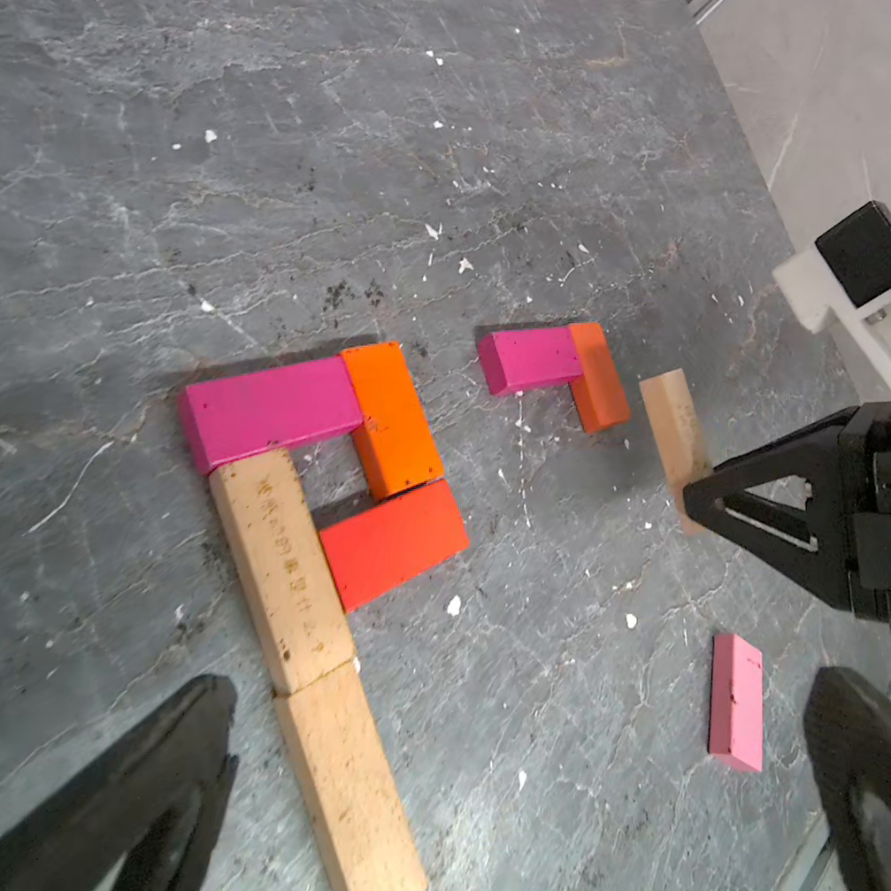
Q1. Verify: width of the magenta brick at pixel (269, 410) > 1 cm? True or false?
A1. true

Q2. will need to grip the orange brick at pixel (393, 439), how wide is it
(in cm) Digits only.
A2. 2.8

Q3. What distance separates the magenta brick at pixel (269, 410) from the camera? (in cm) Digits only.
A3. 21.4

